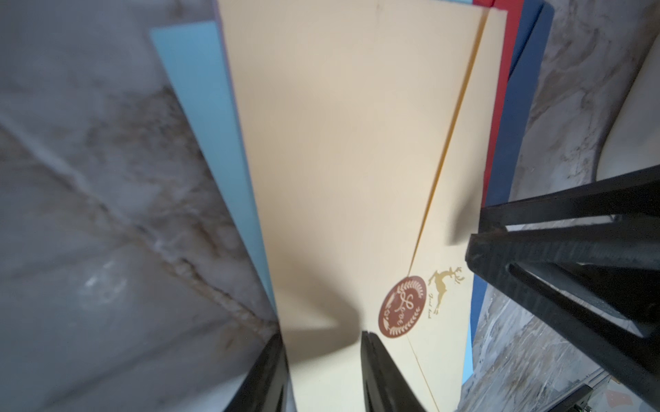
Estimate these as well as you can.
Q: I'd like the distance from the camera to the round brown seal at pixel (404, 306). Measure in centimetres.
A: 10.3 centimetres
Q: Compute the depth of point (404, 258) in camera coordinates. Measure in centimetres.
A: 9.6 centimetres
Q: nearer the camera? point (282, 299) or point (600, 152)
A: point (282, 299)
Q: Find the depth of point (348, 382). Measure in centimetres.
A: 10.3 centimetres
